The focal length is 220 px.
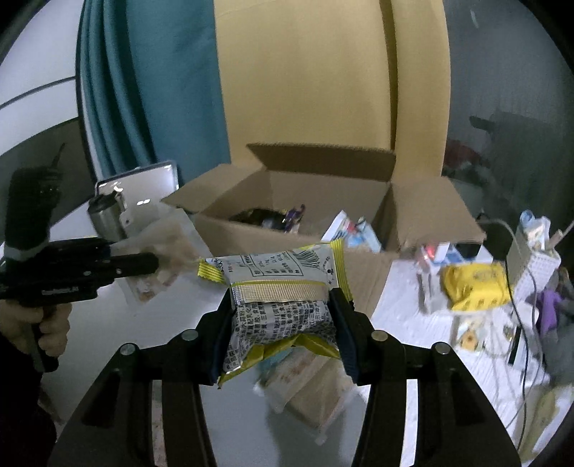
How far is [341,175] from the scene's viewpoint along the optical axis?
0.417 m

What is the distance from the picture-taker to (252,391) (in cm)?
21.0

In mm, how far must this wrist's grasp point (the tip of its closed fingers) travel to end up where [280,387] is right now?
135

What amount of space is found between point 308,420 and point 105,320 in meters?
0.363

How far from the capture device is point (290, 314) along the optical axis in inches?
3.64

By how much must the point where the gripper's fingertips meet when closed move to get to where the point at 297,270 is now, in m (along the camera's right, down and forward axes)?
(0.006, -0.019, -0.018)

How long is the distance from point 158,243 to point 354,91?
14.61 inches

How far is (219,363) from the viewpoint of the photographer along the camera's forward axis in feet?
0.219

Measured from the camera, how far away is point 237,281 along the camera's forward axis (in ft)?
0.334

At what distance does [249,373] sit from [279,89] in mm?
453

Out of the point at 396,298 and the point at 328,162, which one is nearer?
the point at 396,298

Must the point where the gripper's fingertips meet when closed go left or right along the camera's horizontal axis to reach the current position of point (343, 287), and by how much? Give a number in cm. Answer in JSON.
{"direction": "right", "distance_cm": 3.1}

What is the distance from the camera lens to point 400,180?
364mm

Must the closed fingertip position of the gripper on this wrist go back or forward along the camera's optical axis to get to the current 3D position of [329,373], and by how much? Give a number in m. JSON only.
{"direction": "forward", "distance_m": 0.073}

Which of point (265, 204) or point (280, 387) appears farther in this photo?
point (265, 204)

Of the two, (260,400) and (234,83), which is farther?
(234,83)

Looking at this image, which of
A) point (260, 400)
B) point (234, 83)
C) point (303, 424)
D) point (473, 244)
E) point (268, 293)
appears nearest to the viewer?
point (268, 293)

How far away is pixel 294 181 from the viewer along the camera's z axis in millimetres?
468

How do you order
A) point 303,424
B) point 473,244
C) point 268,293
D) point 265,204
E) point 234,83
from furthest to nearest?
point 265,204 → point 234,83 → point 473,244 → point 303,424 → point 268,293

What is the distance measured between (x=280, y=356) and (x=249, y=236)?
0.483ft

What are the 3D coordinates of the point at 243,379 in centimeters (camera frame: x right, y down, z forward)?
(-4.9, 17.3, 22.3)

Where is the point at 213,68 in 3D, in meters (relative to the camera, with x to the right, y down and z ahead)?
(-0.158, -0.372, 0.370)

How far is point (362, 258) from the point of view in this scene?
8.82 inches

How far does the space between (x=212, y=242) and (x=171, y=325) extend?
0.149 metres

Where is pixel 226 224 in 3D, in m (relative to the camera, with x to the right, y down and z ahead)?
(-0.075, -0.015, 0.280)

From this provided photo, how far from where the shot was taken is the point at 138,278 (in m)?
0.161

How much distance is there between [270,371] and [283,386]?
0.024 meters
